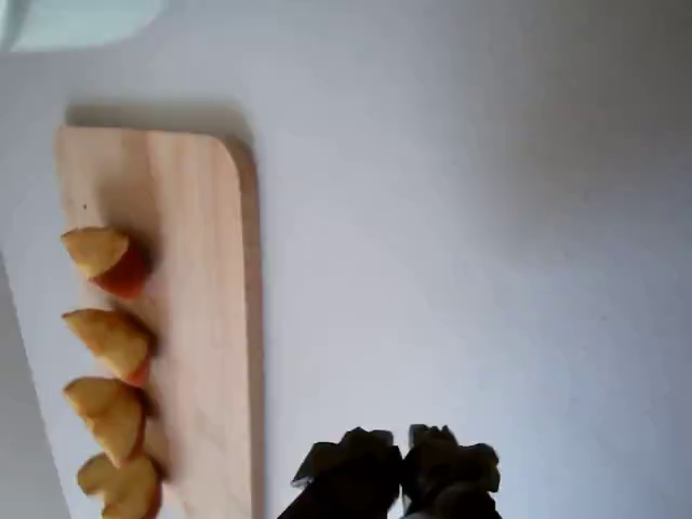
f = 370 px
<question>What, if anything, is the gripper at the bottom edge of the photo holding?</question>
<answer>The gripper does not appear to be holding anything.</answer>
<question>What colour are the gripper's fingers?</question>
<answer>Black</answer>
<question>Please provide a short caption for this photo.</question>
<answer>Items in a row, viewed from a gripper</answer>
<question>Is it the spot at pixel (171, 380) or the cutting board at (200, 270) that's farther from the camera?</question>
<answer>the spot at pixel (171, 380)</answer>
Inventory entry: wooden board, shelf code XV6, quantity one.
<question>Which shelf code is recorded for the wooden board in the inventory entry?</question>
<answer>The recorded shelf code is XV6.</answer>
